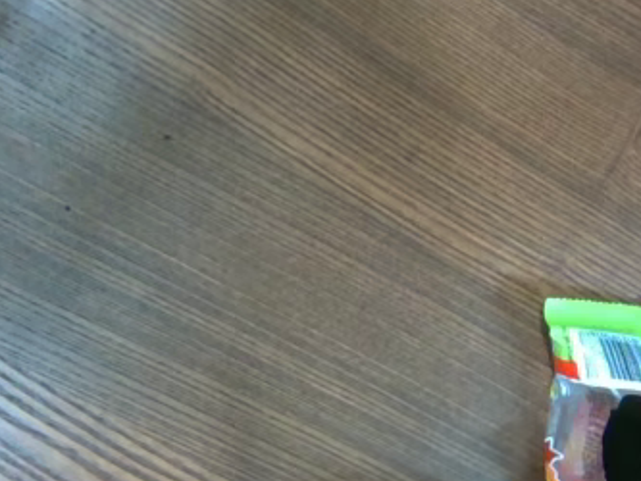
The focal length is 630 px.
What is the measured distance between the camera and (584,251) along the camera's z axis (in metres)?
0.26

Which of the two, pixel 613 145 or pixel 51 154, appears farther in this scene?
pixel 613 145

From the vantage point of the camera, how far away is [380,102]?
248 millimetres

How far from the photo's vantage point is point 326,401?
0.817ft

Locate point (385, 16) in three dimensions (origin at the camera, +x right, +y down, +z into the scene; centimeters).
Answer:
(2.6, -9.0, 24.7)

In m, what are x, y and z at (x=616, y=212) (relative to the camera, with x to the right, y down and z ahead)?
(0.123, -0.012, 0.263)

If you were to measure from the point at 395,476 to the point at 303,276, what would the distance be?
0.09 m

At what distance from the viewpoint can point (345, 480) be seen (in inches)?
9.89

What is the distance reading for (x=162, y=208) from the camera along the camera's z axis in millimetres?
238

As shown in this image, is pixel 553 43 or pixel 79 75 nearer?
pixel 79 75

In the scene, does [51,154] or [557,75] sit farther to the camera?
[557,75]

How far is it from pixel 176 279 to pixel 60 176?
0.06m

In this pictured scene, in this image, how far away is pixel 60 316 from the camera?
234 millimetres

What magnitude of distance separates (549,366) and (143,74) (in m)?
0.20

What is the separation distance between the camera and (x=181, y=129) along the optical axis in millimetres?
238

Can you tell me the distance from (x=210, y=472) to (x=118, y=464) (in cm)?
3.5

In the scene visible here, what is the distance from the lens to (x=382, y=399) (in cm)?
25.2

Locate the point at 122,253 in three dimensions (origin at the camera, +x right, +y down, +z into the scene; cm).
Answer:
(-7.6, 0.5, 23.7)

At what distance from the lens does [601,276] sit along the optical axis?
10.36 inches

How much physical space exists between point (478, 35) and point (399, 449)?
170 mm

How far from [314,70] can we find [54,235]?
0.12 metres
